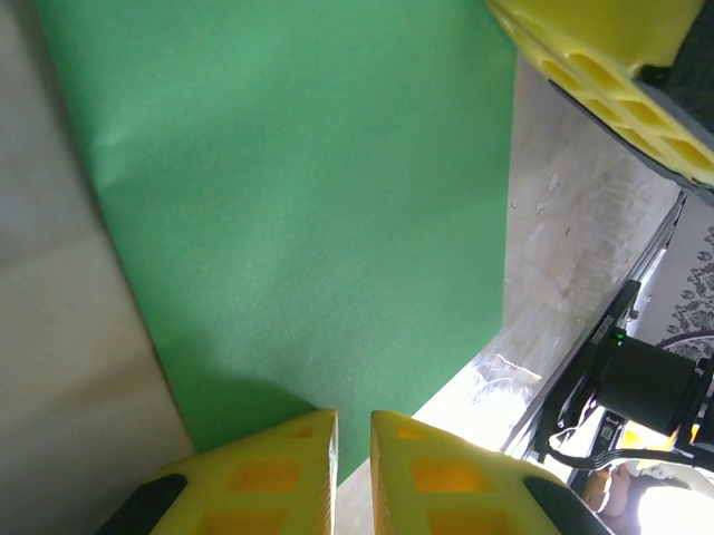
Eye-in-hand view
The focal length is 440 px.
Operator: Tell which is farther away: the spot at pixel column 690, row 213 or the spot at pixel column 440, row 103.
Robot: The spot at pixel column 690, row 213.
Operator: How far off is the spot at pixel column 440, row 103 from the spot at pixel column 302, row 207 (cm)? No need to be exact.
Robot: ~4 cm.
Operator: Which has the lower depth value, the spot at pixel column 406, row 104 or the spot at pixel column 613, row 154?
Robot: The spot at pixel column 406, row 104.
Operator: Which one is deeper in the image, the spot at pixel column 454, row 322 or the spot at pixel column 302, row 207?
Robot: The spot at pixel column 454, row 322.
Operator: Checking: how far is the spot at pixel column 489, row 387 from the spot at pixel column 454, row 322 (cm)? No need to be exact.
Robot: ~7 cm.
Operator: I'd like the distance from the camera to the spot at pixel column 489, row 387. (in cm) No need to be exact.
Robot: ~18 cm.
